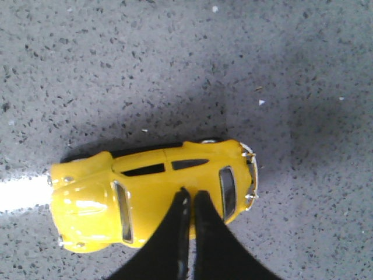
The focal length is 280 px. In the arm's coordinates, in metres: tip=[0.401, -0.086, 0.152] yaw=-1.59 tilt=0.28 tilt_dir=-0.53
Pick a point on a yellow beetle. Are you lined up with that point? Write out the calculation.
Yellow beetle: at (158, 186)
Going straight down, the gripper lands at: (177, 178)
Offset right in the image ≈ -0.012 m
Offset up in the image ≈ 0.008 m (measured parallel to the ground, though from here the point appears below the landing spot)
Image right, in the arm's axes = (cos(yaw), sin(yaw)) = (cos(-1.59), sin(-1.59)) = (-0.019, -1.000)
Image up, in the arm's axes = (-sin(yaw), cos(yaw)) = (1.000, -0.019)
Move = offset right × image right + offset up × image up = -0.012 × (-0.019, -1.000) + 0.008 × (1.000, -0.019) = (0.008, 0.012) m
Goal = tip + move = (0.401, -0.086) + (0.008, 0.012) = (0.409, -0.074) m
Distance to move = √(0.008² + 0.012²) = 0.014 m
Lined up (within 0.02 m)? 0.014 < 0.02, so yes
